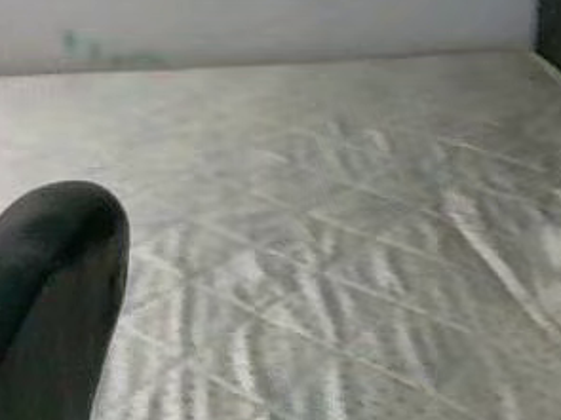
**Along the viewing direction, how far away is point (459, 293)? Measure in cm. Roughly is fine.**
78 cm

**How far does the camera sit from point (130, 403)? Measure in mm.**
660 mm

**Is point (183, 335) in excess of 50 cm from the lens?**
yep

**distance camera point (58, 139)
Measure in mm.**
1132 mm

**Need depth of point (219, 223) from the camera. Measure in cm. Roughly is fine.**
91 cm

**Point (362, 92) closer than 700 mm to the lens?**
nope

